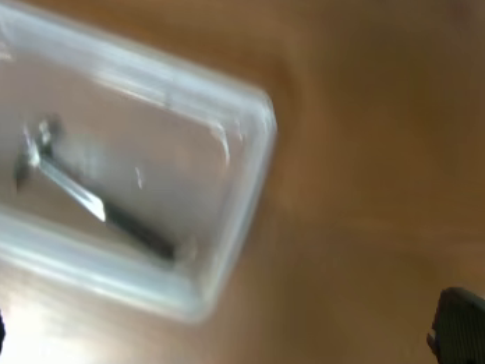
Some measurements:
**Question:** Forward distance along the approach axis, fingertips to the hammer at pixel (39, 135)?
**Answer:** Still 350 mm.

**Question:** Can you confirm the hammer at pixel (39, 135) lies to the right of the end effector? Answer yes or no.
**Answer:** no

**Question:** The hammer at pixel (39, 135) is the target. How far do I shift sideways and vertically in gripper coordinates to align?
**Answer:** Go 177 mm to the left and 96 mm down.

